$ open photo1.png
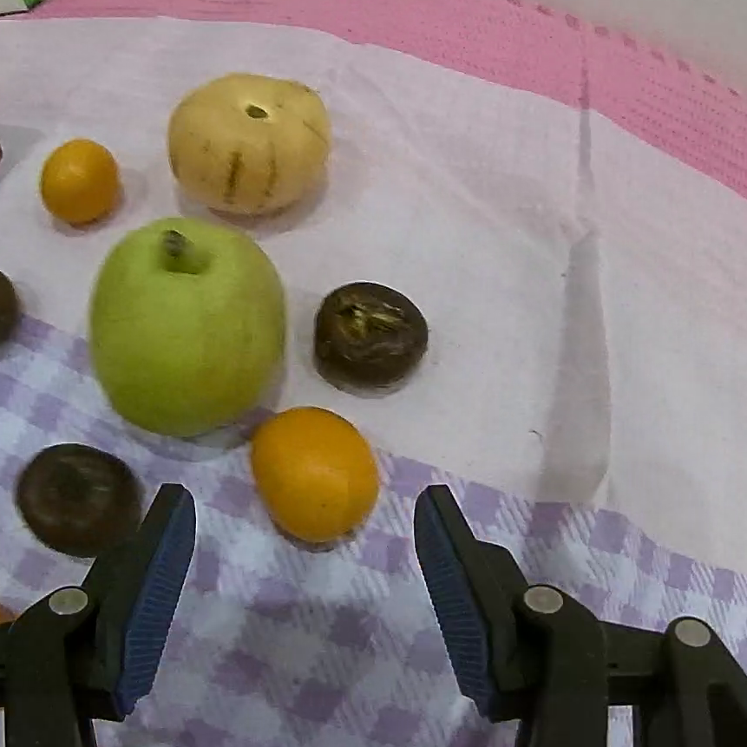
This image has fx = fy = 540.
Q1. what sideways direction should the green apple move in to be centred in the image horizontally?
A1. Right

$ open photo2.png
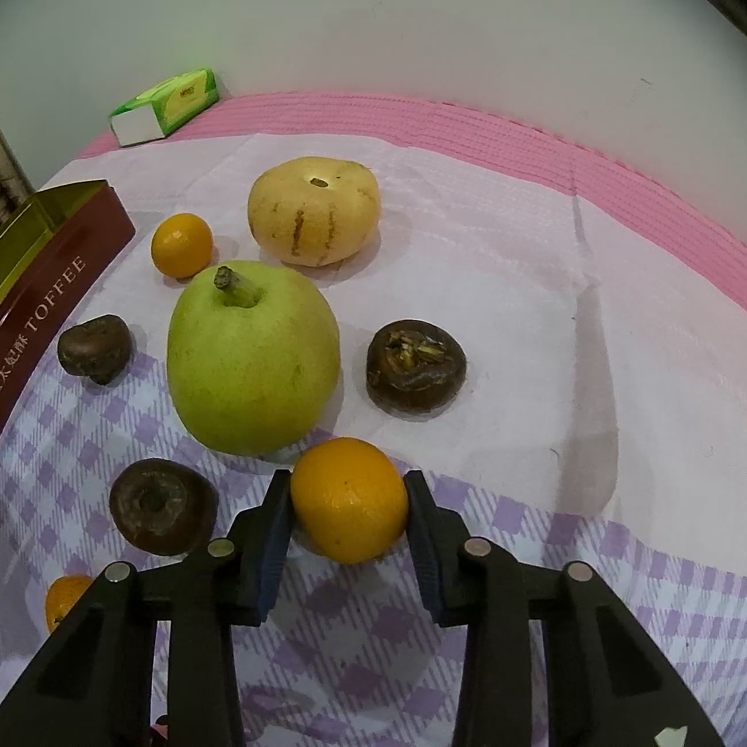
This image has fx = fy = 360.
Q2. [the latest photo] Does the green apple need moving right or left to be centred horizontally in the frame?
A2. Right

